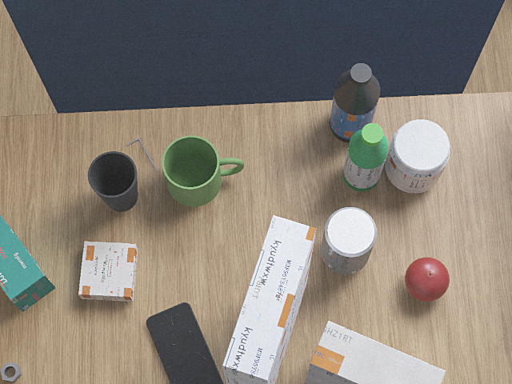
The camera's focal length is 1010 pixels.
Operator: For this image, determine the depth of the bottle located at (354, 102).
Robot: 145 centimeters
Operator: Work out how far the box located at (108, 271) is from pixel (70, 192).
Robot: 15 centimeters
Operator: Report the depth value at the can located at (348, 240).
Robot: 142 centimeters
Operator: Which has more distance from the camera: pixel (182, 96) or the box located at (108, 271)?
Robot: pixel (182, 96)
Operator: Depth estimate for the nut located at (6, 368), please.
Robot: 147 centimeters
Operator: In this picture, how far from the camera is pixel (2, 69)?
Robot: 255 centimeters
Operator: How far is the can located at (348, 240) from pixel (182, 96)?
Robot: 94 centimeters
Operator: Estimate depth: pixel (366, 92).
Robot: 144 centimeters
